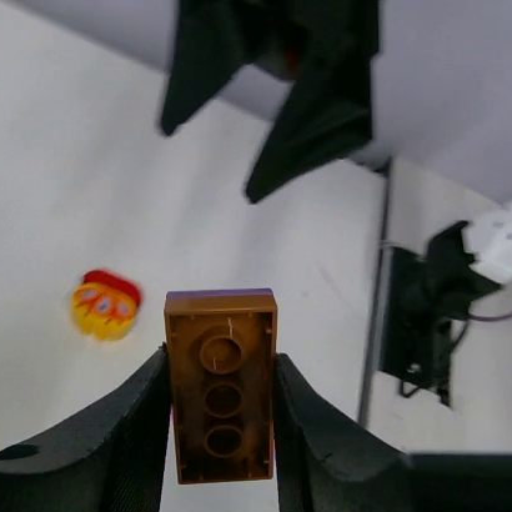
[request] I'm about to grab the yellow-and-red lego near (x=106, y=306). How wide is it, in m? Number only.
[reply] 0.065
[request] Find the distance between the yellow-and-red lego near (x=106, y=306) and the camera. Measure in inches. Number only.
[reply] 19.1
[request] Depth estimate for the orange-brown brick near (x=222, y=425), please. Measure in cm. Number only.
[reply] 15.2
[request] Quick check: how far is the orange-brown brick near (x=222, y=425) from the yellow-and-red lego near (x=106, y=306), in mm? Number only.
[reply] 358
